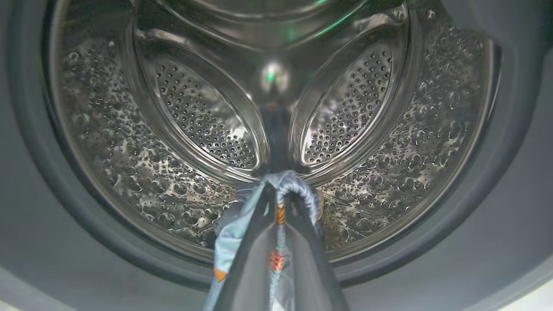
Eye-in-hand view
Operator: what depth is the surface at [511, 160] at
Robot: About 15.2 cm.
